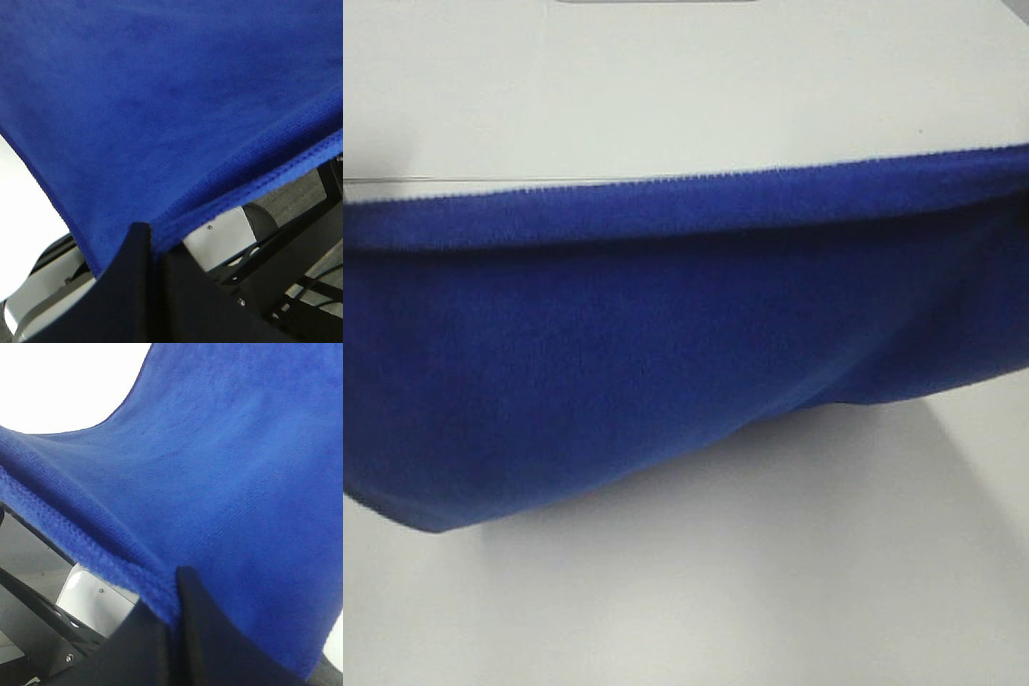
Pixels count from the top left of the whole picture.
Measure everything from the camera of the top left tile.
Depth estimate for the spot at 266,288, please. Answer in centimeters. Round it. About 52cm from the camera.
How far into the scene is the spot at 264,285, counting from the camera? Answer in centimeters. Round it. 52cm, roughly.
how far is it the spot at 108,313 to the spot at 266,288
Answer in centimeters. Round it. roughly 50cm
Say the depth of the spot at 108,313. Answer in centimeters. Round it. Roughly 7cm.
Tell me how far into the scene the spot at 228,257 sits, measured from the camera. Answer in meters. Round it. 0.70m, roughly.
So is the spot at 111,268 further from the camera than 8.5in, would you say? no
